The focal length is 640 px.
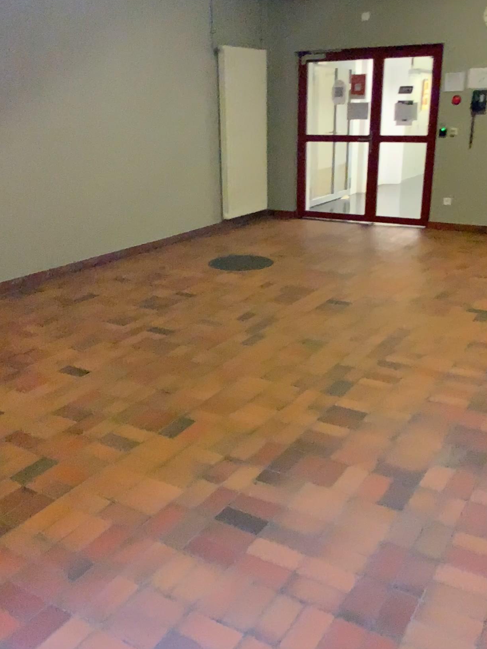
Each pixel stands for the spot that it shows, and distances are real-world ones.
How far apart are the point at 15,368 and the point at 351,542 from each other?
245cm

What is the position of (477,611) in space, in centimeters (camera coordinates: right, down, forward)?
(73, 89, 198)

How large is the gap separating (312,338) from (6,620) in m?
2.72

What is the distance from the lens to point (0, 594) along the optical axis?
6.87 ft

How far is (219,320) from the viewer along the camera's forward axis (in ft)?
15.3

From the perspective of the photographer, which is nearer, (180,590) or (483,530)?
(180,590)

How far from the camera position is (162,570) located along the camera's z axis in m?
2.18

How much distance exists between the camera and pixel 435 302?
496cm

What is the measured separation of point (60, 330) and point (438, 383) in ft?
8.57

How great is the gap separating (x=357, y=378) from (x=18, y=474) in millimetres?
1902

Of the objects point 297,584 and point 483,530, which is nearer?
point 297,584

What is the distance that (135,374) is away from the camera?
377 cm

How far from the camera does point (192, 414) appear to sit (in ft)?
10.8

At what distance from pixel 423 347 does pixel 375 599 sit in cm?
232

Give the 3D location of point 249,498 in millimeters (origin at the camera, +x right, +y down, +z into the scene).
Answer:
(24, 702, 2581)

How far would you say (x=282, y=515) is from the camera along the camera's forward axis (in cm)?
247

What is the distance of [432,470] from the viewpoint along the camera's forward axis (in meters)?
2.75

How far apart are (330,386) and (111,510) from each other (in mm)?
1514

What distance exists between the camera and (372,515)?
2.45 metres

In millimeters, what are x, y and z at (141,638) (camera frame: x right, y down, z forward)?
(-303, 933, 1901)
